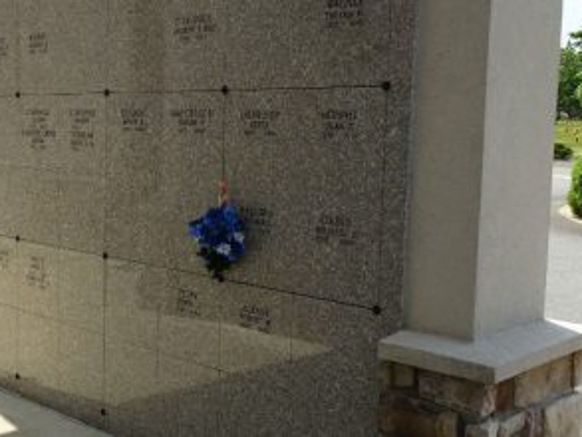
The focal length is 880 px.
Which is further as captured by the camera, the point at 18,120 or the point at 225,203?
the point at 18,120

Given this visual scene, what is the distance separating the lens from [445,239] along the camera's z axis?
316 centimetres

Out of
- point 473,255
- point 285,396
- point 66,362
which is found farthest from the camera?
point 66,362

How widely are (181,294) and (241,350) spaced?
0.43 metres

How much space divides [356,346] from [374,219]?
51 centimetres

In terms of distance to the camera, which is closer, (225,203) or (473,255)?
(473,255)

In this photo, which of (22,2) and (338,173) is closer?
(338,173)

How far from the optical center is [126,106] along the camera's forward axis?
4.23m

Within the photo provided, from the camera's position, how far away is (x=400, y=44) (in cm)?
322

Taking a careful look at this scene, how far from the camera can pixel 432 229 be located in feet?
10.5

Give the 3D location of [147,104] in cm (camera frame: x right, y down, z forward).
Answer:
(-68, -54, 413)

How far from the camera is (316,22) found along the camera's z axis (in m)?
3.46

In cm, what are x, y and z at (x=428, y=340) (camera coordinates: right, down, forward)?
(48, 43, 317)

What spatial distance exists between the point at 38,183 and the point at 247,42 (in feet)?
5.67

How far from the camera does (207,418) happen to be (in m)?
4.03

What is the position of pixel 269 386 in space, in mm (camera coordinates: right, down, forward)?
(-95, 715, 3759)

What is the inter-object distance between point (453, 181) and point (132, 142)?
1.74 m

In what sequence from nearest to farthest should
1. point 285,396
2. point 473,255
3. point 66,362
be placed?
point 473,255 < point 285,396 < point 66,362

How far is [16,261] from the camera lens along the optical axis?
5.00 metres

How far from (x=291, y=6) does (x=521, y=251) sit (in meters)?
1.29

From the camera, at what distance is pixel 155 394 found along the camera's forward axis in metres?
4.26

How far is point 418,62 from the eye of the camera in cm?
317

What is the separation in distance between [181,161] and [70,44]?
41.7 inches
